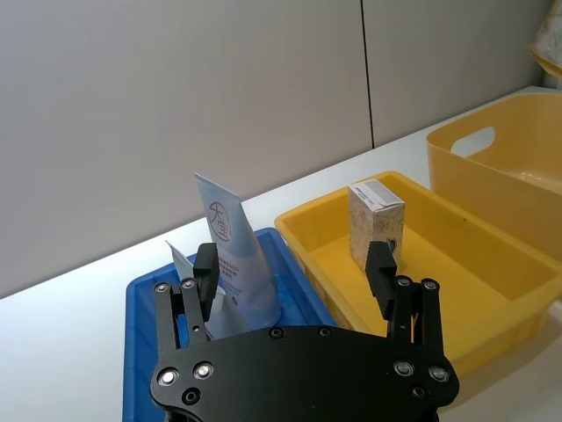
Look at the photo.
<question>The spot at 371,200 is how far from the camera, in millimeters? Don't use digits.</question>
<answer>Three hundred fifty-eight millimetres.</answer>
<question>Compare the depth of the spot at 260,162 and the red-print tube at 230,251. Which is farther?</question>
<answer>The spot at 260,162.</answer>
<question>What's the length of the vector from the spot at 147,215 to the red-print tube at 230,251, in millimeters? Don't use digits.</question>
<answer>Two hundred ninety-nine millimetres.</answer>
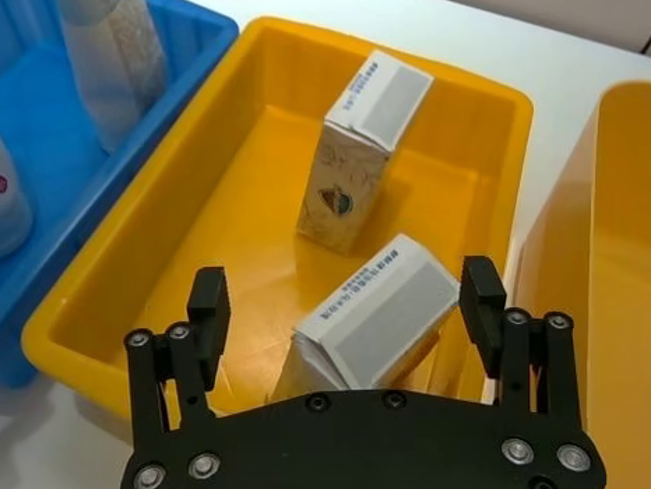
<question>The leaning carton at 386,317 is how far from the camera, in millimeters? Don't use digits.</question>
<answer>One hundred ninety-two millimetres.</answer>
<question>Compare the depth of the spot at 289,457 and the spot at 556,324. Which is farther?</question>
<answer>The spot at 556,324.</answer>
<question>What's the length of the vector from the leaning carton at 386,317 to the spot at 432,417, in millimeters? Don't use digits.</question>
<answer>Seventy-eight millimetres.</answer>
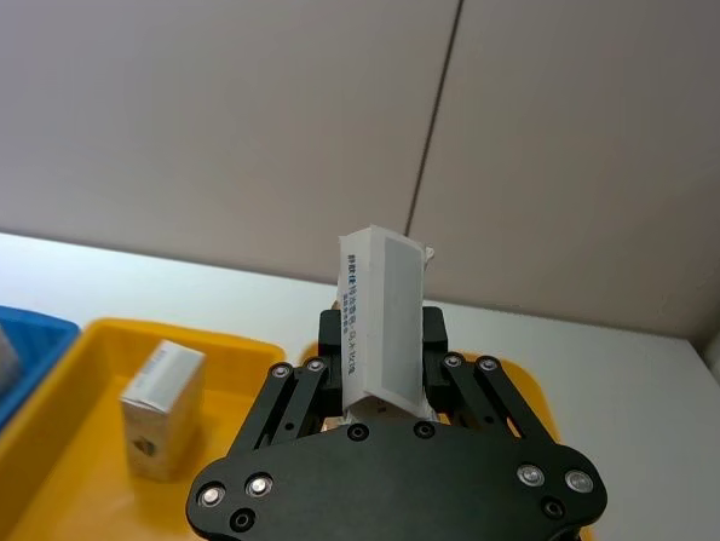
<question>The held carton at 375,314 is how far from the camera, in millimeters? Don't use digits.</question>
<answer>One hundred forty-nine millimetres.</answer>
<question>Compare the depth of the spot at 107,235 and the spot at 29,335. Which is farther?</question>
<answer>The spot at 107,235.</answer>
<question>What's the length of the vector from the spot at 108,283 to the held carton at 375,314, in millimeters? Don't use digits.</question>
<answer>Five hundred seven millimetres.</answer>
